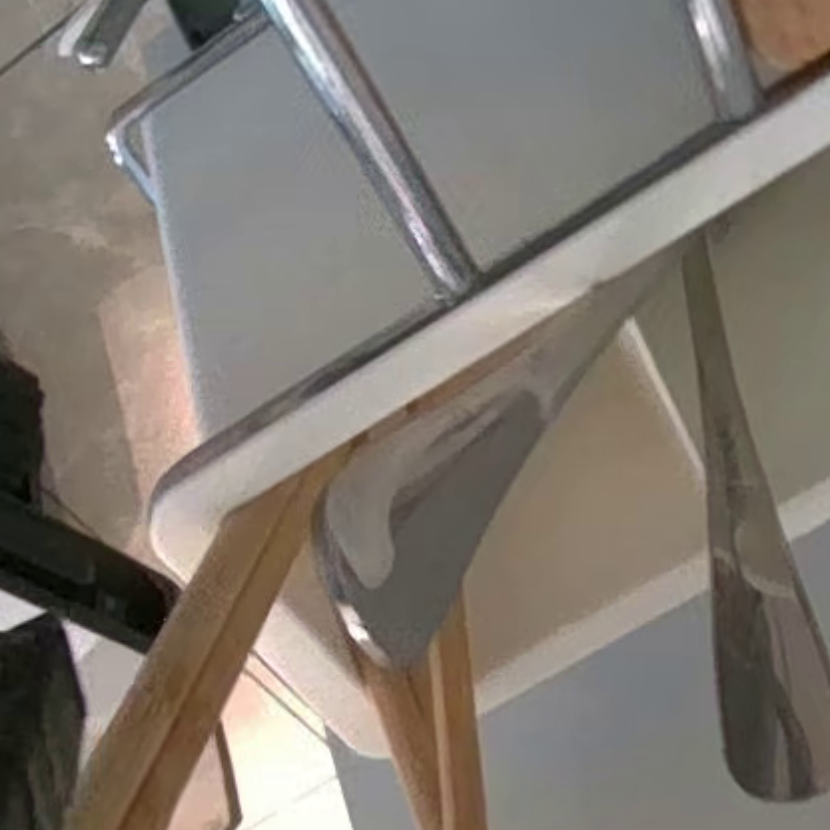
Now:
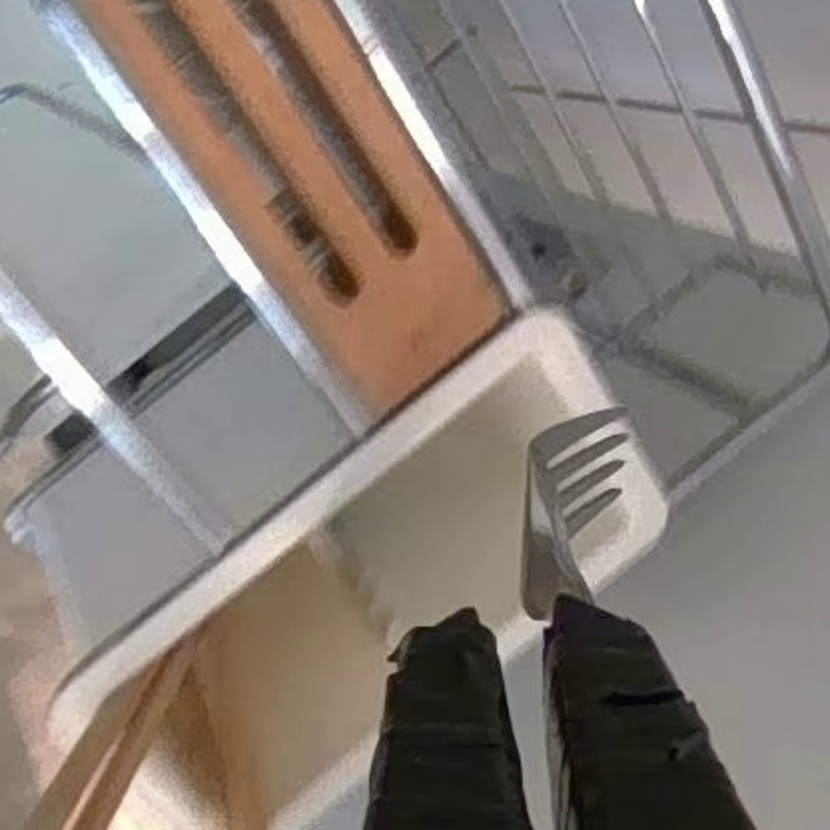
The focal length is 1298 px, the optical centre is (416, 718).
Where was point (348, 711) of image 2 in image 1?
[586, 539]
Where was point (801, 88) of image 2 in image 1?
out of view
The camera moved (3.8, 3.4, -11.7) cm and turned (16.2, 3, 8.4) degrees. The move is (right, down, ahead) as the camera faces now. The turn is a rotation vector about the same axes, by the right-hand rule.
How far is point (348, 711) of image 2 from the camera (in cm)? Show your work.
In image 1: (586, 539)
Lens distortion: small
Corrected for the turn = (586, 539) rotated by (-16.2, -3, -8.4) degrees = (516, 889)
Parallax in y = 889 - 711 = 178 px
Pixels from centre = 889 - 718 = 171 px
Depth = (focal length * move down - pixels from centre * move ahead) / parallax = (1298 * 3.4 - 171 * (-11.7)) / 178 = (4413.2 - (-2000.7)) / 178 = 6413.9 / 178 = 36.0 cm
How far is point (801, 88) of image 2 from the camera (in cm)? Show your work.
In image 1: out of view, so can't triangulate
Depth by eye ≈ 51.4 cm
